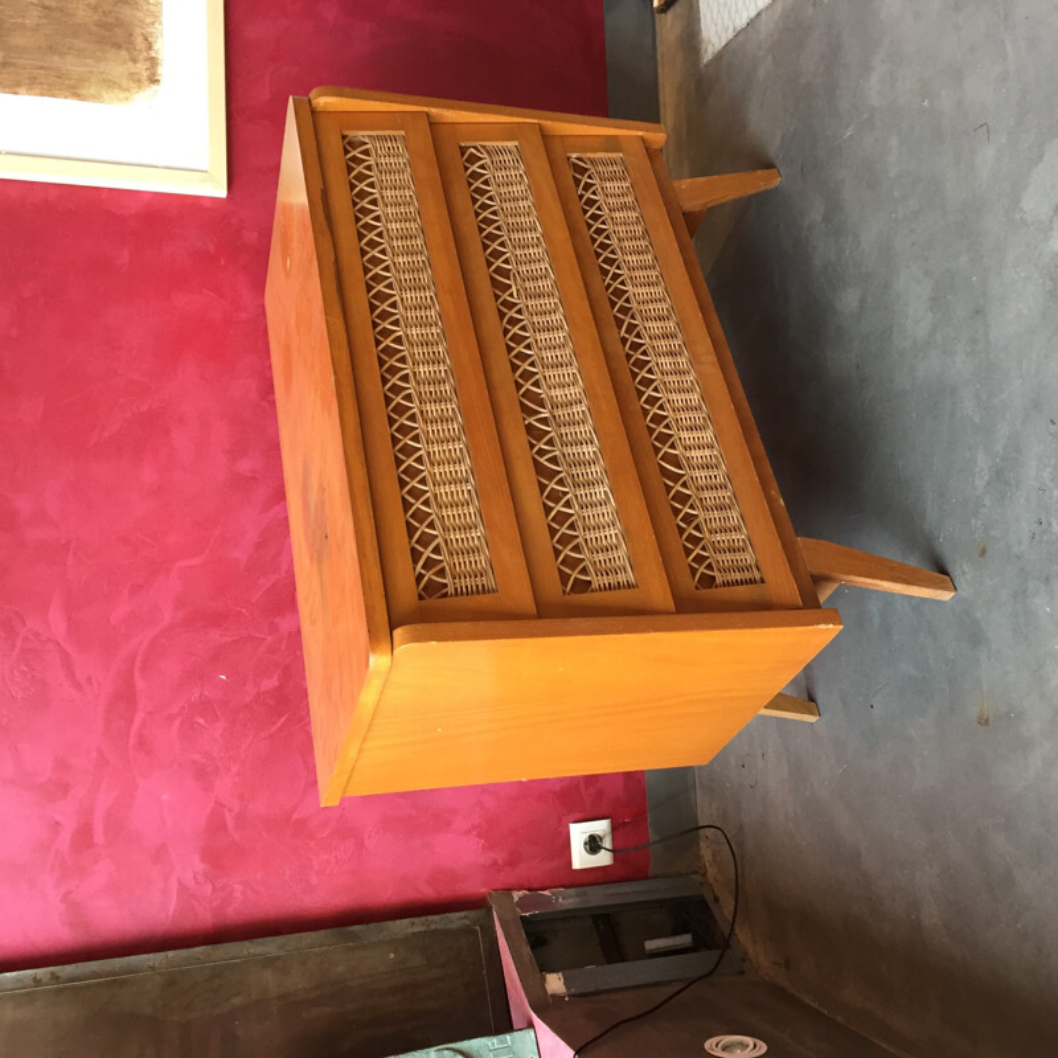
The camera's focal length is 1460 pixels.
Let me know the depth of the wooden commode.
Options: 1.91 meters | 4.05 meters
1.91 meters
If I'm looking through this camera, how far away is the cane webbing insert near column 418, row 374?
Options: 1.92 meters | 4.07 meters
1.92 meters
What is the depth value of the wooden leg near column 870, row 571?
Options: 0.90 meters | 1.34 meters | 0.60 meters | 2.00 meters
2.00 meters
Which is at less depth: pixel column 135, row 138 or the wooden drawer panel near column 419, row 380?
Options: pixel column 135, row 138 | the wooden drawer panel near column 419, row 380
the wooden drawer panel near column 419, row 380
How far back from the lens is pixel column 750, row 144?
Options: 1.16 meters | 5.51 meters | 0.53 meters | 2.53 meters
2.53 meters
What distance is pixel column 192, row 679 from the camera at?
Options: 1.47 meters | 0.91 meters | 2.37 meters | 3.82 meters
2.37 meters
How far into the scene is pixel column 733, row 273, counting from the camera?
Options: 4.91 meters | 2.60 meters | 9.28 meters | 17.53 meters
2.60 meters
